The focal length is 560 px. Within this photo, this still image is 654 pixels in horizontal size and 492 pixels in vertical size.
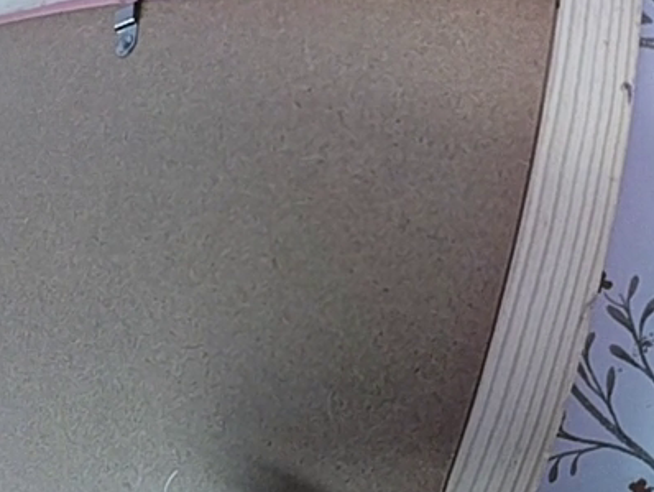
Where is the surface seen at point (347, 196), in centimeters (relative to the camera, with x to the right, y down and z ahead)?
(0.4, -1.0, 11.1)

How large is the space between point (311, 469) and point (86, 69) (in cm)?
13.0

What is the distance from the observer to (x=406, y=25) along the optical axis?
0.110 metres

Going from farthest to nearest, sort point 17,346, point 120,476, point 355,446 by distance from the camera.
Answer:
point 17,346 > point 120,476 > point 355,446

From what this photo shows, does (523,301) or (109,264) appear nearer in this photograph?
(523,301)

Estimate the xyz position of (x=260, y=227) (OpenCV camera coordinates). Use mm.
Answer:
(-14, -4, 119)

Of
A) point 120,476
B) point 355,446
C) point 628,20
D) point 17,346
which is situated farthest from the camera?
point 17,346

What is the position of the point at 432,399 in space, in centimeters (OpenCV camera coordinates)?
(2.0, 2.8, 10.0)

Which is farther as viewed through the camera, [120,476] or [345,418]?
[120,476]

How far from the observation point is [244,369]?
4.64 inches

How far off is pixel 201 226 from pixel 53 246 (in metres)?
0.057

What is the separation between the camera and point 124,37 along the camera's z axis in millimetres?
149

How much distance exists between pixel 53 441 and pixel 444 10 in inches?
5.95

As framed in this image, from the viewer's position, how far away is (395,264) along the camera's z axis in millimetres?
105

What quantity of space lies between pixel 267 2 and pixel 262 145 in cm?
3.7

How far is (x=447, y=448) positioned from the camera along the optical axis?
9.7 centimetres

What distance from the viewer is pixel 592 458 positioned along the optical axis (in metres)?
0.092

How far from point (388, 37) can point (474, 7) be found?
0.019 metres

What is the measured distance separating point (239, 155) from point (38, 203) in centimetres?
7.6

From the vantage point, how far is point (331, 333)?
0.362 feet

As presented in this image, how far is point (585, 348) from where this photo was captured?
9.5 centimetres

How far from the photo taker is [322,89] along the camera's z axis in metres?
0.117

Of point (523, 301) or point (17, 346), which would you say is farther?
point (17, 346)
